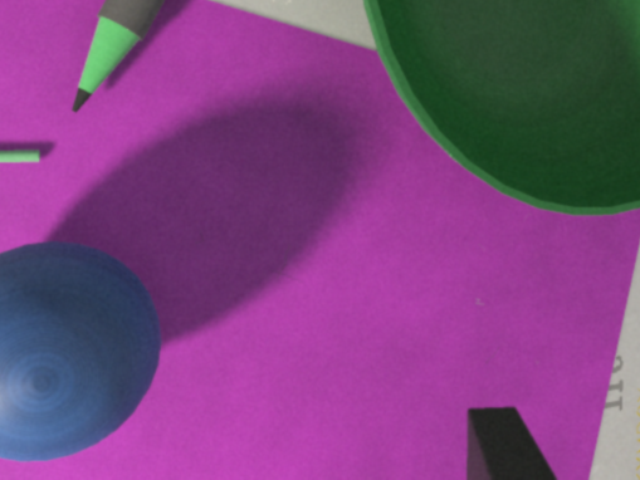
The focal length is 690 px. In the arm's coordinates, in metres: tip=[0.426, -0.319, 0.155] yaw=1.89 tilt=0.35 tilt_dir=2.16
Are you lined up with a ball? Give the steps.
Ball: pixel (43, 351)
Where the gripper would land: (163, 290)
Offset right in the image: about -0.035 m
Offset up in the image: about 0.002 m
Image right, in the arm's axes = (cos(yaw), sin(yaw)) = (cos(1.89), sin(1.89)) = (-0.314, 0.949)
Image up, in the arm's axes = (-sin(yaw), cos(yaw)) = (-0.949, -0.314)
Move = offset right * image right + offset up * image up = -0.035 * (-0.314, 0.949) + 0.002 * (-0.949, -0.314) = (0.009, -0.034) m
New position = tip + move = (0.426, -0.319) + (0.009, -0.034) = (0.435, -0.353) m
Length of the move = sqrt(0.009^2 + (-0.034)^2) = 0.035 m
Lined up (within 0.02 m)? 0.035 >= 0.02, so no
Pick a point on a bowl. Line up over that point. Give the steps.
Bowl: pixel (577, 24)
Where the gripper would land: (163, 290)
Offset right in the image: about 0.188 m
Offset up in the image: about 0.106 m
Image right, in the arm's axes = (cos(yaw), sin(yaw)) = (cos(1.89), sin(1.89)) = (-0.314, 0.949)
Image up, in the arm's axes = (-sin(yaw), cos(yaw)) = (-0.949, -0.314)
Move = offset right * image right + offset up * image up = 0.188 * (-0.314, 0.949) + 0.106 * (-0.949, -0.314) = (-0.160, 0.145) m
New position = tip + move = (0.426, -0.319) + (-0.160, 0.145) = (0.266, -0.174) m
Length of the move = sqrt((-0.160)^2 + 0.145^2) = 0.216 m
Already lined up (within 0.02 m)? 0.216 >= 0.02, so no
